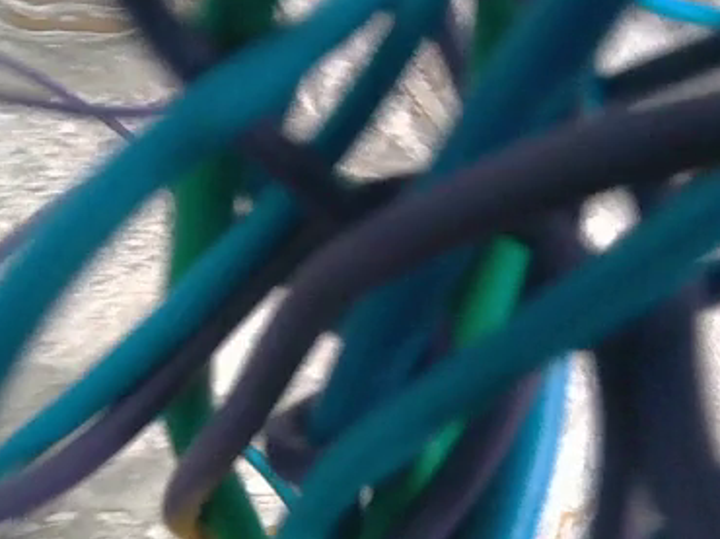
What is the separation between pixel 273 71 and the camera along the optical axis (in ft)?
0.188

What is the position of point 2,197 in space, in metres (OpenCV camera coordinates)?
(-0.068, -0.014, 0.141)

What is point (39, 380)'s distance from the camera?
134mm

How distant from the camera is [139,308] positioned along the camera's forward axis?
149mm

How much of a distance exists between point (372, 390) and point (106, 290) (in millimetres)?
104

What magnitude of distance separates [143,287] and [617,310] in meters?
0.121

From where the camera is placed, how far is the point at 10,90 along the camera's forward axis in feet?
0.490

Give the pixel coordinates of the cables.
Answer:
(425, 306)

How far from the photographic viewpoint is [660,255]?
0.145 feet

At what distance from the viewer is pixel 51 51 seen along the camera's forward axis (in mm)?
157

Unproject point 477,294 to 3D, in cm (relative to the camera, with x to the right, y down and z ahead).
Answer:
(0.8, 0.2, 5.3)

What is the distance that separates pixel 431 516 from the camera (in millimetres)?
54

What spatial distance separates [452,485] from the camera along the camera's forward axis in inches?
2.09
